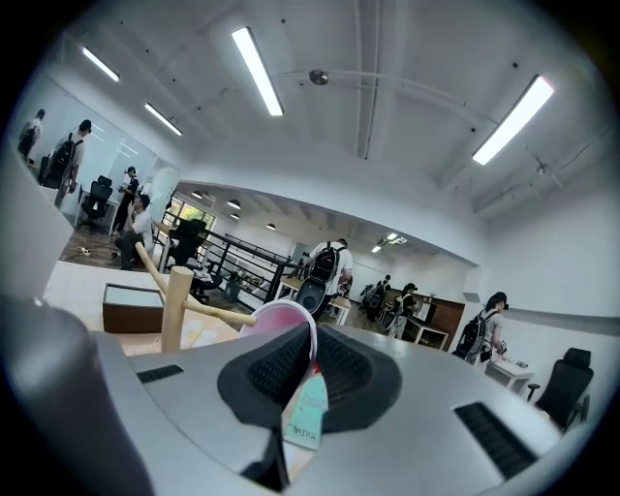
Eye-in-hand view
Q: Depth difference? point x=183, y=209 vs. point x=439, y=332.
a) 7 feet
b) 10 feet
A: a
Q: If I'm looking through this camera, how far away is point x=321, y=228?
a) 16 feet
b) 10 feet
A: a
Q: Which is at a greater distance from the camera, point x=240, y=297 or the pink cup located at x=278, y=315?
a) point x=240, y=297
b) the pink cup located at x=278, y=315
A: a
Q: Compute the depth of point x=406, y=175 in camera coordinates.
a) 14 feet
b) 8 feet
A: b
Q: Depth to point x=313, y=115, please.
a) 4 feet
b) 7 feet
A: b
